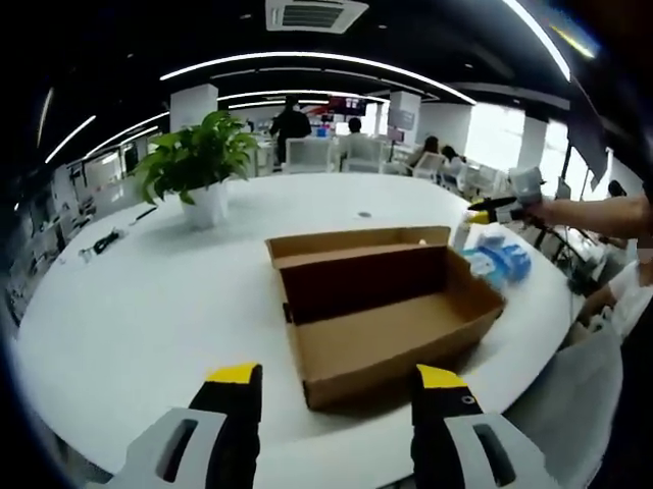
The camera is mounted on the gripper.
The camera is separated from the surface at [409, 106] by 171 in.
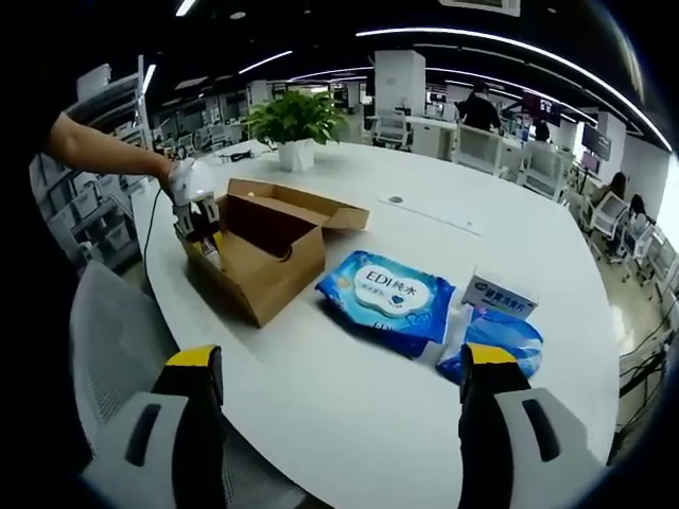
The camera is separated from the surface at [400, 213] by 21 in.
